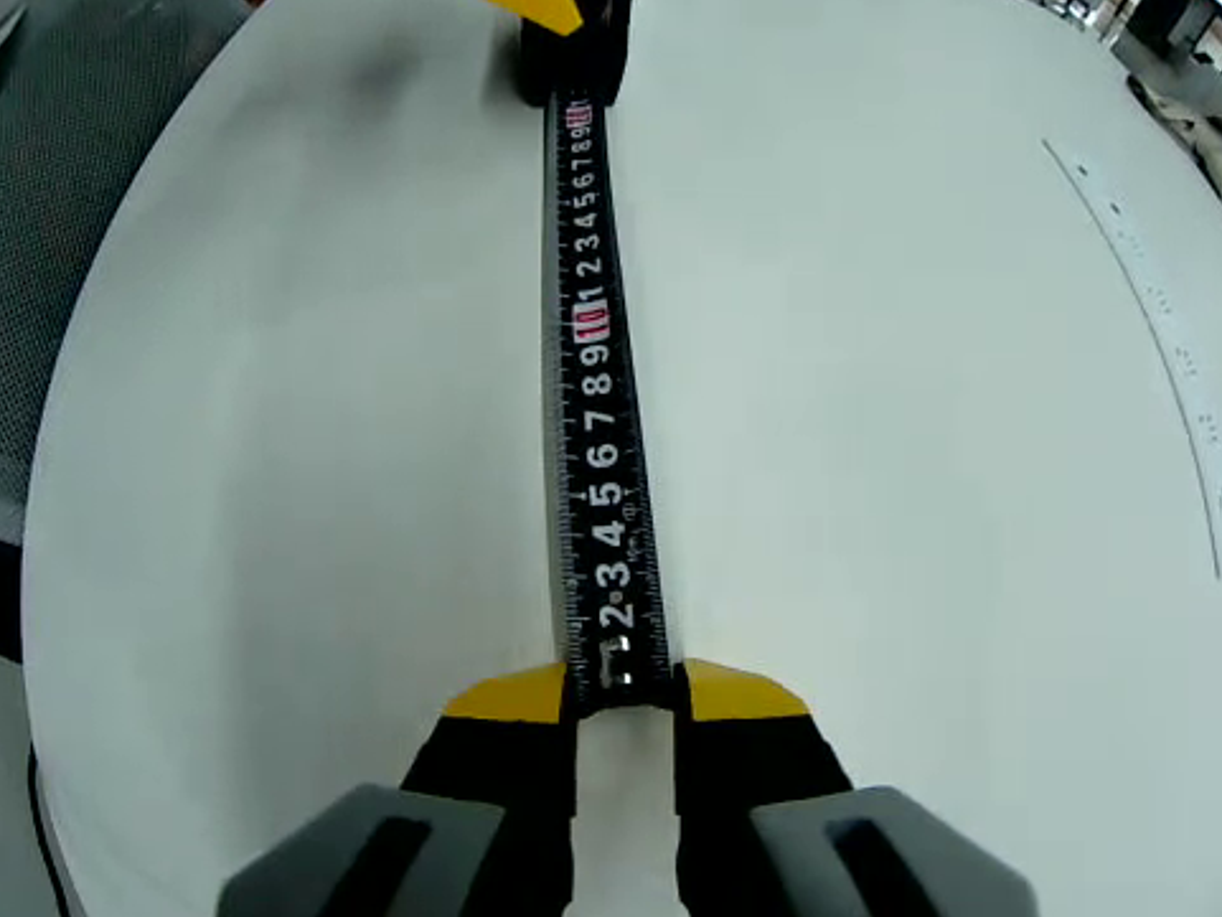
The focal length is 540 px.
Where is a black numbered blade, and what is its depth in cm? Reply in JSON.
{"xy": [616, 649], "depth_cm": 11.3}
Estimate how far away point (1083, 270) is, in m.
0.202
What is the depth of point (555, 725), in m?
0.080
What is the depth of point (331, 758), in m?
0.109
